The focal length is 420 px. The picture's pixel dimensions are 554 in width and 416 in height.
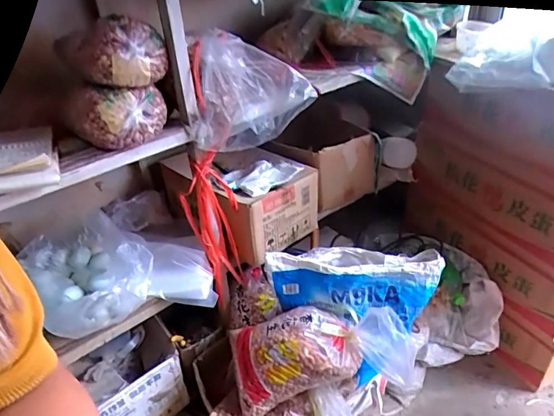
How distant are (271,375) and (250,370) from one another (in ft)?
0.173

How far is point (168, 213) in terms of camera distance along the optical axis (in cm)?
124.0

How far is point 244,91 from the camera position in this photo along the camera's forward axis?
88.6cm

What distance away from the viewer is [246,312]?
1.120 metres

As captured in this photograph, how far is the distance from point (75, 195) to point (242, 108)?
55.4 cm

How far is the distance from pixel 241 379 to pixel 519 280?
0.782 meters

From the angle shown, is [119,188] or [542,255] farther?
[119,188]

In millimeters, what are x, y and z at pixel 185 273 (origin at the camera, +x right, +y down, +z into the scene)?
(-207, 148, 964)

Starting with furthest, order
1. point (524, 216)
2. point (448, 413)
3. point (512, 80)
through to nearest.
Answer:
1. point (448, 413)
2. point (524, 216)
3. point (512, 80)

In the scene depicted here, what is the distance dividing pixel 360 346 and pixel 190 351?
0.461 meters

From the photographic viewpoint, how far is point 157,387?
1052 millimetres

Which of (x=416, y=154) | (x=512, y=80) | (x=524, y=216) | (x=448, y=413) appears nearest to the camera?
(x=512, y=80)

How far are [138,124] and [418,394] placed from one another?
1.095 metres

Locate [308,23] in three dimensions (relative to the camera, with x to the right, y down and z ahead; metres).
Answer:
(0.082, -0.475, 1.093)

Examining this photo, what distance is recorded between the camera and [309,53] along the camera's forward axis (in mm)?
1251

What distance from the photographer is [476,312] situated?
1235 mm

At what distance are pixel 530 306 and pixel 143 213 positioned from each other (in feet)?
3.599

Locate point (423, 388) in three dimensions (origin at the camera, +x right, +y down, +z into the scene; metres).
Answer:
(0.445, 0.550, 1.290)

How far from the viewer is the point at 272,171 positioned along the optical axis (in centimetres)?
109.7

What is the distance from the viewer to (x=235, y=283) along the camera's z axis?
1.117m

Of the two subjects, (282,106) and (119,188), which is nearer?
(282,106)

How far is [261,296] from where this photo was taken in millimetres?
1114
